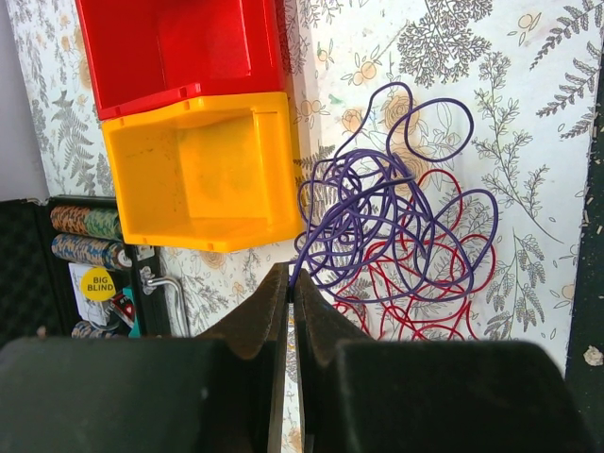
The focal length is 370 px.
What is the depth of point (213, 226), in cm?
35.7
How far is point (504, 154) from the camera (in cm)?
24.4
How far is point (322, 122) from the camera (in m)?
0.310
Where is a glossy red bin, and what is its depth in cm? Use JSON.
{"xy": [158, 54], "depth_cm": 38.5}
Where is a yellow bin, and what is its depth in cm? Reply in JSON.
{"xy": [202, 165], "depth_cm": 39.4}
